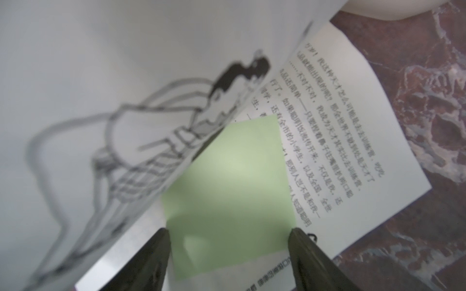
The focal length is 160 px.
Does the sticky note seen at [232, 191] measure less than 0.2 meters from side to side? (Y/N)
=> Y
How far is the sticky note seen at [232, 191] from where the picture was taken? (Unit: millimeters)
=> It's roughly 100 millimeters from the lens.
